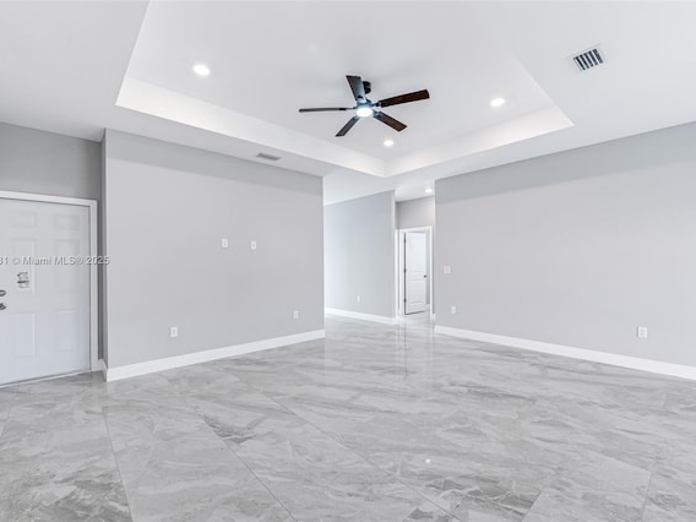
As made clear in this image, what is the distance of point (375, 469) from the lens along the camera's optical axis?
2.13 meters

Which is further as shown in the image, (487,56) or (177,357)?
(177,357)

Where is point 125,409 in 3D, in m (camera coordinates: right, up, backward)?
(-1.94, -1.30, -3.00)

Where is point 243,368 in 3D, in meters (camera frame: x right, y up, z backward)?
(-1.27, -1.30, -4.20)

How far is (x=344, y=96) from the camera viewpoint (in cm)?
364

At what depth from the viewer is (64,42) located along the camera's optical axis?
7.73 ft

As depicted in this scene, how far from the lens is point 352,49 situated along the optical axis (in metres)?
2.85

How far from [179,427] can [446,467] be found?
2003 mm

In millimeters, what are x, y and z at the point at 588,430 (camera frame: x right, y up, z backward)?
(1805, -1274, -2623)

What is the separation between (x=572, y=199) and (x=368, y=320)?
4.33m

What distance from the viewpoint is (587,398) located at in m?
3.22

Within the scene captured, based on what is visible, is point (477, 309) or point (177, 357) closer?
point (177, 357)

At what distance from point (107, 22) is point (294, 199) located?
344 cm

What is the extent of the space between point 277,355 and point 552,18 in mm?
4409

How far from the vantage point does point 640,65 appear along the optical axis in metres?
2.69

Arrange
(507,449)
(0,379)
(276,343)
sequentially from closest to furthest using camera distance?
(507,449) < (0,379) < (276,343)

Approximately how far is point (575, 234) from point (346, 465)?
4221mm

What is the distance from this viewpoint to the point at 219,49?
2.84m

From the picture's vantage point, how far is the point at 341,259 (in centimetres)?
820

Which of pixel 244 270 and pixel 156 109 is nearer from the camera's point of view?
pixel 156 109

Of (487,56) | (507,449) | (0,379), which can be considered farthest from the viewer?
(0,379)

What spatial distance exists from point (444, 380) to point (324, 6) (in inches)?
138

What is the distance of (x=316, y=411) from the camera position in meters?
2.99
